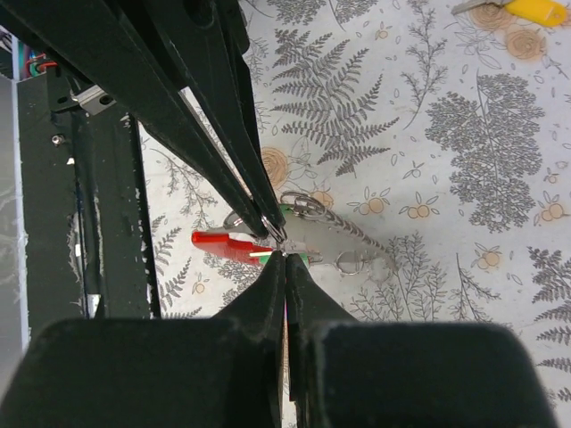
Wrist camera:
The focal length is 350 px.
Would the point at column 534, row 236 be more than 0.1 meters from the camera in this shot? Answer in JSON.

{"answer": true}

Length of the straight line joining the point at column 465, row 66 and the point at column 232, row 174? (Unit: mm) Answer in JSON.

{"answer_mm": 260}

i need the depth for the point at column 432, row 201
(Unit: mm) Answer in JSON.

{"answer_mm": 274}

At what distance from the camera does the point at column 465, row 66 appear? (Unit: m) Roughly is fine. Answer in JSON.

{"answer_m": 0.29}

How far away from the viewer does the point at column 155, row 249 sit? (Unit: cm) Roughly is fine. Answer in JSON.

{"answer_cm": 31}

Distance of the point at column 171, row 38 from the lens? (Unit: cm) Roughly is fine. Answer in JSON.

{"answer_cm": 10}

